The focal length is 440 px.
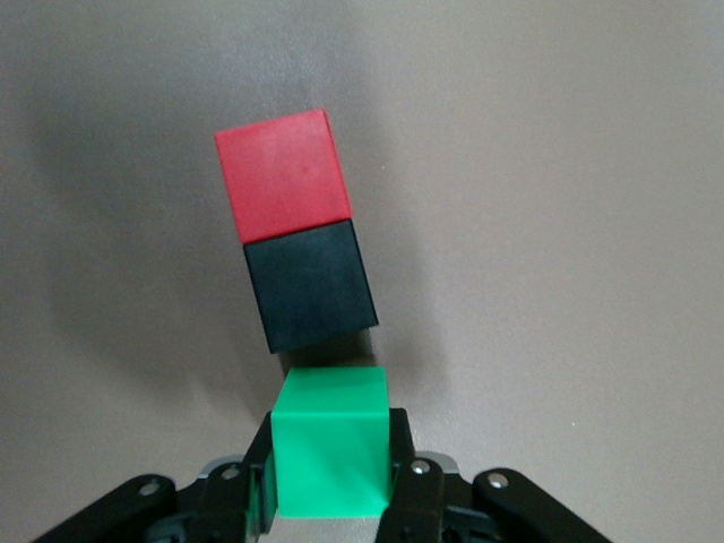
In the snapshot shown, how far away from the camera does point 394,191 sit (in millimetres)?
172

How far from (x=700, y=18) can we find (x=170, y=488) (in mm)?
262

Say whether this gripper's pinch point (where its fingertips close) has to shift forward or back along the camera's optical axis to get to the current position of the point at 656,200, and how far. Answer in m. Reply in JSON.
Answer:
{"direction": "forward", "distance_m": 0.019}

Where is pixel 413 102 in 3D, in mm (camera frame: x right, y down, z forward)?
(19, -67, 172)

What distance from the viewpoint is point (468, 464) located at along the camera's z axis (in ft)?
0.576

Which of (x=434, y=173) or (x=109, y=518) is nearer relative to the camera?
(x=109, y=518)

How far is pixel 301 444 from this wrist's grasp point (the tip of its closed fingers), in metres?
0.039

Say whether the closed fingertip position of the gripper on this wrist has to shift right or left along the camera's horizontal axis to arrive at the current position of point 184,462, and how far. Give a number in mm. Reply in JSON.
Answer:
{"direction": "left", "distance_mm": 57}

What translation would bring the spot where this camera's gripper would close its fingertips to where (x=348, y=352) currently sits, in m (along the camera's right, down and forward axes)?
(0.005, -0.029, 0.007)

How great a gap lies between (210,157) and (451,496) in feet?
0.458

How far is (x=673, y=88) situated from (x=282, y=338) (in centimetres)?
19.1

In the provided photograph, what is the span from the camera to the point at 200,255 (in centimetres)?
16.5

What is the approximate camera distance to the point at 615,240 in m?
0.181

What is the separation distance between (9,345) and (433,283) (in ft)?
0.522

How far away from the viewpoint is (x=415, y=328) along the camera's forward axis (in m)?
0.173

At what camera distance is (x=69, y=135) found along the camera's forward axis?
0.160 metres

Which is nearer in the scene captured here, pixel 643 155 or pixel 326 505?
pixel 326 505

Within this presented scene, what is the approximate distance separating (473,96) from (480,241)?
58mm

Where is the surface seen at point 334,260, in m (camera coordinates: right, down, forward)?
(-0.009, -0.004, 0.130)

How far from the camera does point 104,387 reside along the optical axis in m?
0.161

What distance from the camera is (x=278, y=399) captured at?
0.444ft

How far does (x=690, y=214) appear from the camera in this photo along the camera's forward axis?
0.185 m

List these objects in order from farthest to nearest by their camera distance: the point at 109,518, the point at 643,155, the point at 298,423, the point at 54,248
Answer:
the point at 643,155
the point at 54,248
the point at 298,423
the point at 109,518

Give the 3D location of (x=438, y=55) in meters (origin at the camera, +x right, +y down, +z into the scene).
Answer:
(0.029, -0.087, 0.173)

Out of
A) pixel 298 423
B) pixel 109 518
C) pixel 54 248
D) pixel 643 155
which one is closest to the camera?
pixel 109 518

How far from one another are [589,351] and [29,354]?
21.7 centimetres

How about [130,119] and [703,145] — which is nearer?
[130,119]
